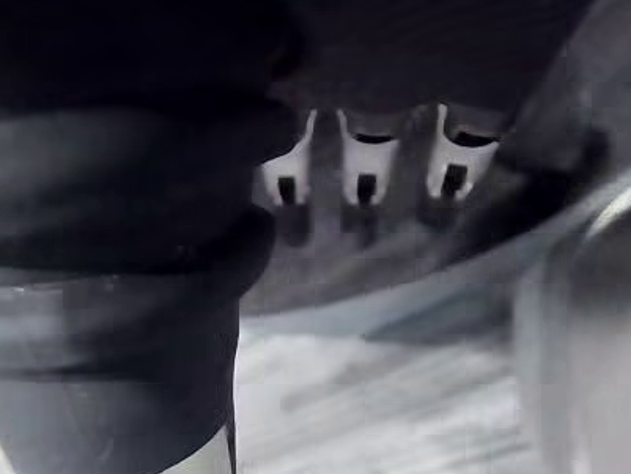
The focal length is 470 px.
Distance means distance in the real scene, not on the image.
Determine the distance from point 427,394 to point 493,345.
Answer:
Roughly 0.112 meters.
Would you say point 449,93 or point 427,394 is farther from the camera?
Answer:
Point 427,394.
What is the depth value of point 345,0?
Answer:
Roughly 0.066 meters.
